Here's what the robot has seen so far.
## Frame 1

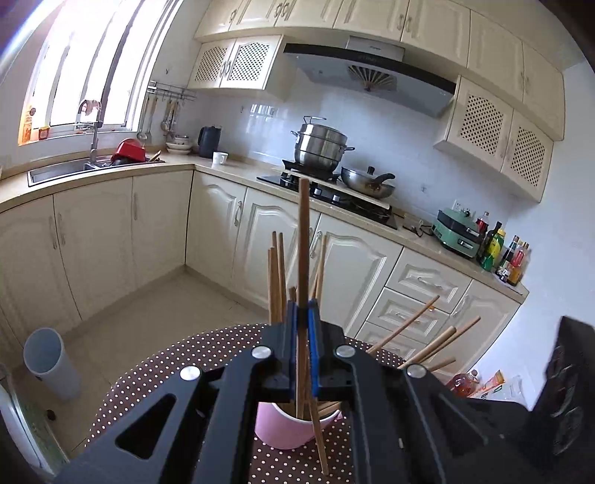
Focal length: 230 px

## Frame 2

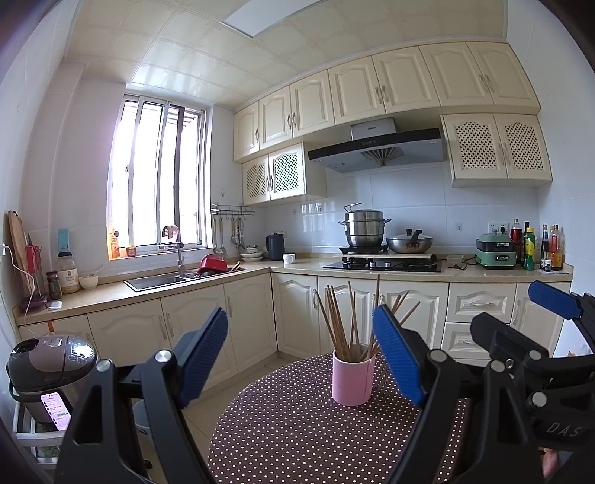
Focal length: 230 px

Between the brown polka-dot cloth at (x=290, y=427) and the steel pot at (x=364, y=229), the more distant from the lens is the steel pot.
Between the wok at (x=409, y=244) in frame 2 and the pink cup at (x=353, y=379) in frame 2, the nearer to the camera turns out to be the pink cup.
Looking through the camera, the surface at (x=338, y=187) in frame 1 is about 110.7 cm away.
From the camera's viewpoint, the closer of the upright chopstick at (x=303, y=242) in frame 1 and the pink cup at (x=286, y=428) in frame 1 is the upright chopstick.
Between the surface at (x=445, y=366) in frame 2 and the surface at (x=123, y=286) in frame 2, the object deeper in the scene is the surface at (x=123, y=286) in frame 2.
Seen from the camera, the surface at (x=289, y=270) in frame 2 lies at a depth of 160.5 cm.
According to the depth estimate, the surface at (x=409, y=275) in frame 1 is 97.8 cm from the camera.
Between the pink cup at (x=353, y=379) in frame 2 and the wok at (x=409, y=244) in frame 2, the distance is 108.2 cm.
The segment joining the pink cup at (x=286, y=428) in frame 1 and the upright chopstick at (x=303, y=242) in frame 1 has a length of 17.9 cm.
